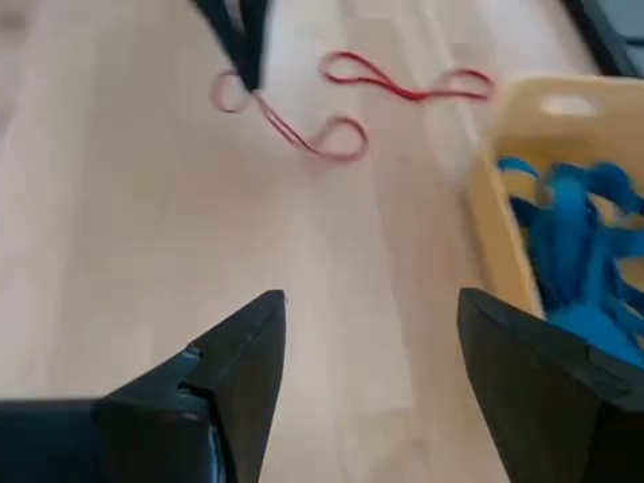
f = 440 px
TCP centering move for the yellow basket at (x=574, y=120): right 16 centimeters / up 3 centimeters
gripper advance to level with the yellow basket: 20 centimeters
